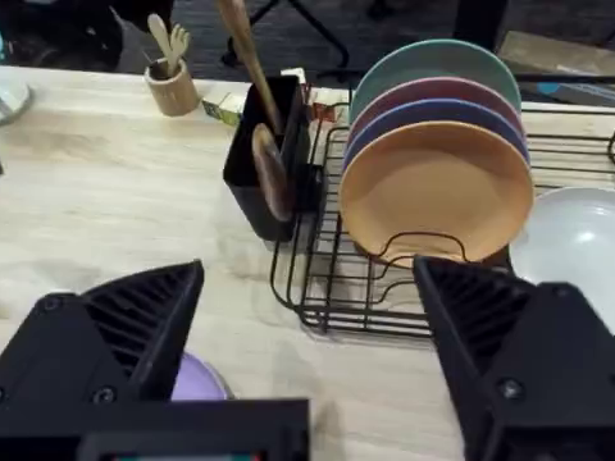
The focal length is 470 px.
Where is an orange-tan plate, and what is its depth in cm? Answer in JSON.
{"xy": [437, 179], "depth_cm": 44.5}
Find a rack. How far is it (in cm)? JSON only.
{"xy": [349, 292], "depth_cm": 49.7}
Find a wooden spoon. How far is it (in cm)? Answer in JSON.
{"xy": [240, 19], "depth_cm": 47.3}
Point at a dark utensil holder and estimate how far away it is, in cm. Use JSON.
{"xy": [240, 177], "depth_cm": 46.7}
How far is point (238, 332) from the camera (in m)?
0.49
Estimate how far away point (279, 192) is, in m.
0.31
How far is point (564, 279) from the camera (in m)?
0.47
